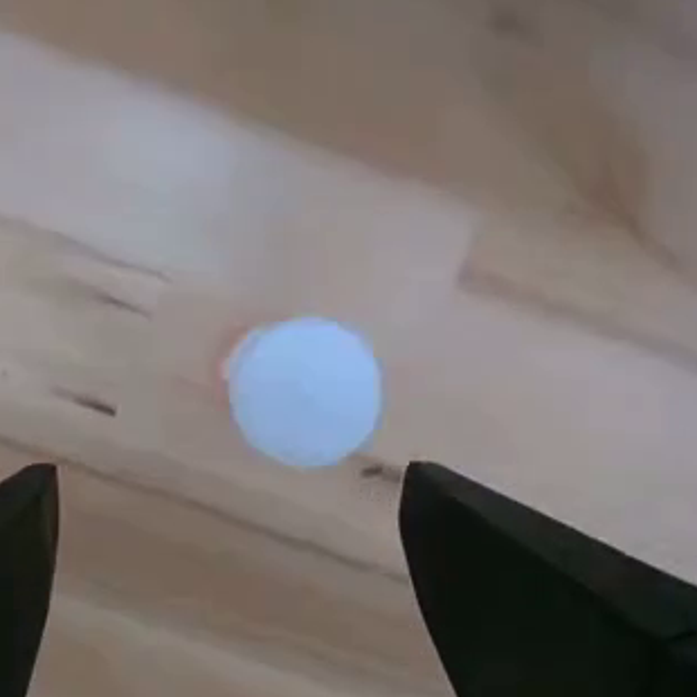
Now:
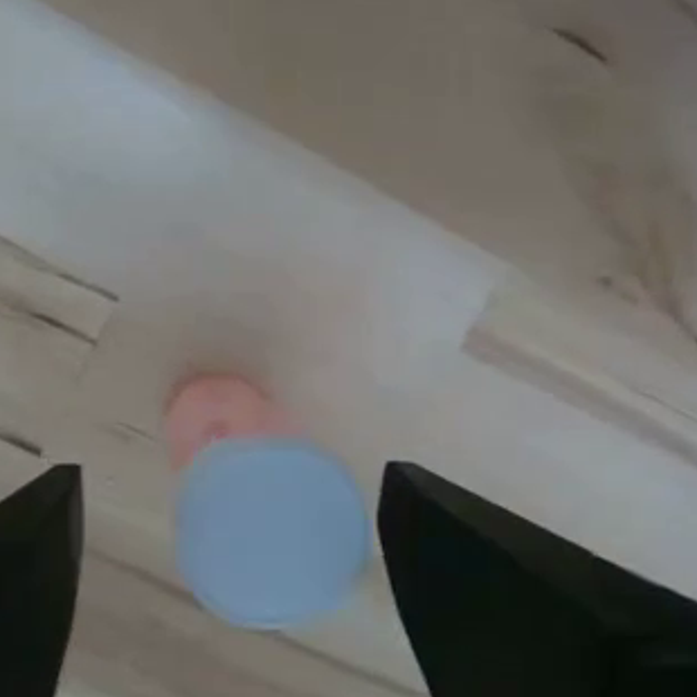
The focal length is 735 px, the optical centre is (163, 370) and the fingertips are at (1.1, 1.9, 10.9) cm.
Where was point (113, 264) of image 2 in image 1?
[161, 251]
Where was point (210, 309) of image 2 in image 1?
[243, 278]
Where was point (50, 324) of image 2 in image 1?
[115, 305]
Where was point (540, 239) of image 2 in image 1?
[506, 185]
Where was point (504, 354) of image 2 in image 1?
[490, 284]
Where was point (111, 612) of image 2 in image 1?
[192, 547]
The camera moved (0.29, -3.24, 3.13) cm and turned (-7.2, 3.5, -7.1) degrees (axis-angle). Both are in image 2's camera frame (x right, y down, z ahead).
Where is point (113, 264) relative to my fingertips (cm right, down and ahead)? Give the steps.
Same point in image 1: (161, 251)
Lens distortion: small
Without the rotation = (161, 251) rotated by (7.2, -3.5, 7.1) degrees = (136, 152)
Shift in y = 152 - 264 = -112 px
Pixels from centre = 152 - 370 = -218 px
Depth = (focal length × move down - pixels from centre × move ahead) / shift = (735 × (-3.24) - (-218) × 3.13) / (-112) = (-2381.4 - (-682.34)) / (-112) = -1699.06 / (-112) = 15.2 cm
Right of the camera = (x - centre x) × depth / focal length = (113 - 163) × 15.2 / 735 = -1.0 cm
Down from the camera = (y - centre y) × depth / focal length = (264 - 370) × 15.2 / 735 = -2.2 cm
Offset = (right, down, depth) - fingertips = (-1.0, -2.2, 15.2) - (1.1, 1.9, 10.9) = (-2.1, -4.1, 4.3) cm
Between the fingers? no
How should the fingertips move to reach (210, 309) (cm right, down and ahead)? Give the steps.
Same point in image 1: (243, 278)
Lens distortion: small
Without the rotation = (243, 278) rotated by (7.2, -3.5, 7.1) degrees = (216, 191)
Shift in y = 191 - 309 = -118 px
Pixels from centre = 191 - 370 = -179 px
Depth = (focal length × move down - pixels from centre × move ahead) / shift = (735 × (-3.24) - (-179) × 3.13) / (-118) = (-2381.4 - (-560.27)) / (-118) = -1821.13 / (-118) = 15.4 cm
Right of the camera = (x - centre x) × depth / focal length = (210 - 163) × 15.4 / 735 = 1.0 cm
Down from the camera = (y - centre y) × depth / focal length = (309 - 370) × 15.4 / 735 = -1.3 cm
Offset = (right, down, depth) - fingertips = (1.0, -1.3, 15.4) - (1.1, 1.9, 10.9) = (-0.1, -3.2, 4.5) cm
Between the fingers? no
